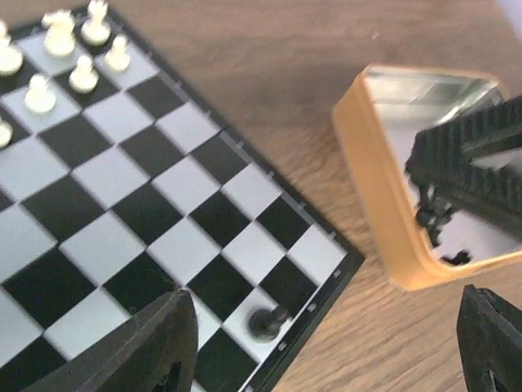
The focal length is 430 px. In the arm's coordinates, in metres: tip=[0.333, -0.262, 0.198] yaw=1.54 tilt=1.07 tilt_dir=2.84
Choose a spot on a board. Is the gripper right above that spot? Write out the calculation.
Board: at (124, 196)
Spot straight below the gripper: (179, 387)
Gap right in the picture ≈ -0.053 m
Gap up in the picture ≈ 0.101 m
Picture right, in the arm's axes = (cos(yaw), sin(yaw)) = (cos(1.54), sin(1.54)) = (0.031, 1.000)
Picture up, in the arm's axes = (-sin(yaw), cos(yaw)) = (-1.000, 0.031)
Move = gap right × picture right + gap up × picture up = -0.053 × (0.031, 1.000) + 0.101 × (-1.000, 0.031) = (-0.103, -0.050) m
New position = tip + move = (0.333, -0.262) + (-0.103, -0.050) = (0.230, -0.312) m
Length of the move = √((-0.103)² + (-0.050)²) = 0.114 m
Lined up (within 0.02 m)? 0.114 ≥ 0.02, so no
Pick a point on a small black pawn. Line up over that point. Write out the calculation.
Small black pawn: at (267, 323)
Spot straight below the gripper: (179, 387)
Gap right in the picture ≈ 0.038 m
Gap up in the picture ≈ 0.032 m
Picture right, in the arm's axes = (cos(yaw), sin(yaw)) = (cos(1.54), sin(1.54)) = (0.031, 1.000)
Picture up, in the arm's axes = (-sin(yaw), cos(yaw)) = (-1.000, 0.031)
Move = gap right × picture right + gap up × picture up = 0.038 × (0.031, 1.000) + 0.032 × (-1.000, 0.031) = (-0.031, 0.039) m
New position = tip + move = (0.333, -0.262) + (-0.031, 0.039) = (0.302, -0.223) m
Length of the move = √((-0.031)² + 0.039²) = 0.050 m
Lined up already (within 0.02 m)? 0.050 ≥ 0.02, so no
